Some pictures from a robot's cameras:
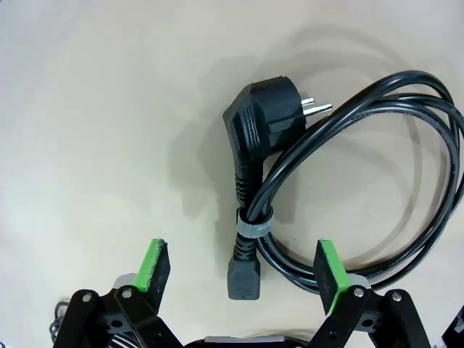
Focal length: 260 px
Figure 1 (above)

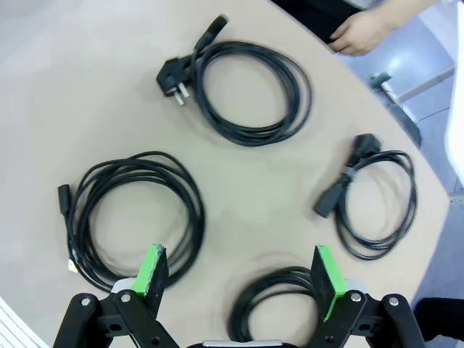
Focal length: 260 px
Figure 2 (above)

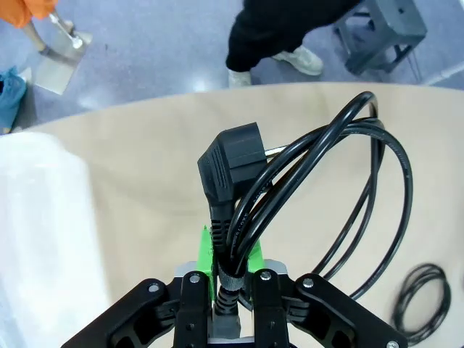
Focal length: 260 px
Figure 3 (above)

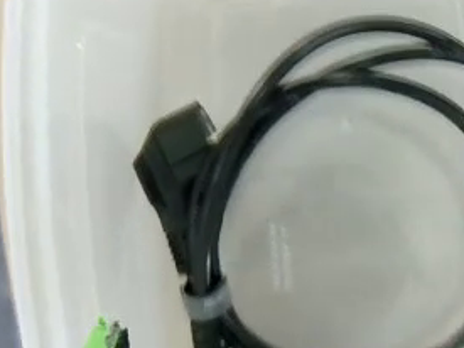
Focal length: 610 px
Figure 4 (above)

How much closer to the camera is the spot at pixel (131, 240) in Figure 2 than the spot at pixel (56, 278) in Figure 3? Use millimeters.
57
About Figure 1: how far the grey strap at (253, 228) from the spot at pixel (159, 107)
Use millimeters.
88
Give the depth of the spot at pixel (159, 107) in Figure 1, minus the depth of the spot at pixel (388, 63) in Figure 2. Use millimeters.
-1433
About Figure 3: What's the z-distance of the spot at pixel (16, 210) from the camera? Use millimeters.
327
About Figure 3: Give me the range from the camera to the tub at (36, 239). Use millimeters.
329
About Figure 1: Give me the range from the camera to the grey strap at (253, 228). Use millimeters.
141
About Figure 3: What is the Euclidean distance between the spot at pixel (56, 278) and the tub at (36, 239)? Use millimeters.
68
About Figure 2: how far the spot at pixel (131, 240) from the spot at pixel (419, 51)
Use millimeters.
2608
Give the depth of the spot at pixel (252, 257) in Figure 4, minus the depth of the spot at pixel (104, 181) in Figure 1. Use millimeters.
116
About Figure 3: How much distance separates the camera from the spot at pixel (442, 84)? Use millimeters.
1240
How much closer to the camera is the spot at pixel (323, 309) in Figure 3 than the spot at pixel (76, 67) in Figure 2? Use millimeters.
191
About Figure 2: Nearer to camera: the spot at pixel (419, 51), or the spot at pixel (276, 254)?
spot at pixel (276, 254)
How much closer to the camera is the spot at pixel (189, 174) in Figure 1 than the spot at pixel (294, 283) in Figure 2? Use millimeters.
138
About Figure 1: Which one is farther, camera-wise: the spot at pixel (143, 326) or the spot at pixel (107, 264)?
spot at pixel (107, 264)
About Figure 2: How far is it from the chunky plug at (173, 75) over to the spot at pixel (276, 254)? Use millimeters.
244
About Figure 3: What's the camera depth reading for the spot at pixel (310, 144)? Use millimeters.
118
